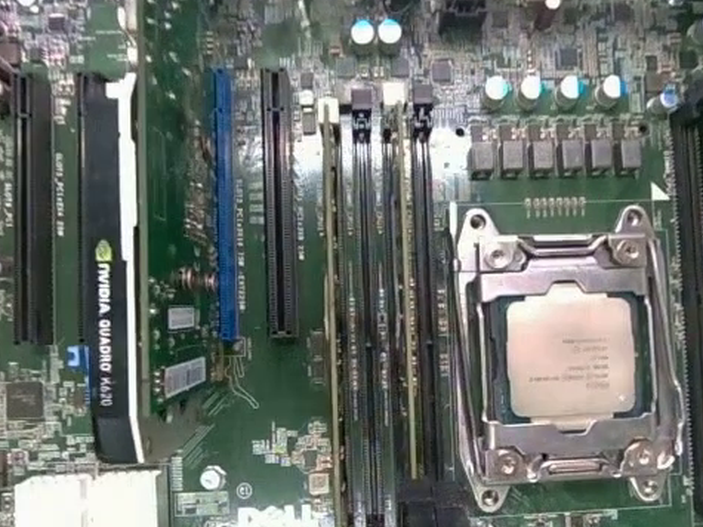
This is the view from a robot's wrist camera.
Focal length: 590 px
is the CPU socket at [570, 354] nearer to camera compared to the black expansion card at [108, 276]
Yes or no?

no

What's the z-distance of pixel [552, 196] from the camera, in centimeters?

Around 20.2 cm.

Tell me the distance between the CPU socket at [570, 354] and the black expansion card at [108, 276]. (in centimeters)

The distance is about 14.2 cm.

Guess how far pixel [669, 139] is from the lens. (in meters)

Around 0.202 m.

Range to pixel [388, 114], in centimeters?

Maybe 19.3 cm.

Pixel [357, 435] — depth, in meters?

The depth is 0.195 m.

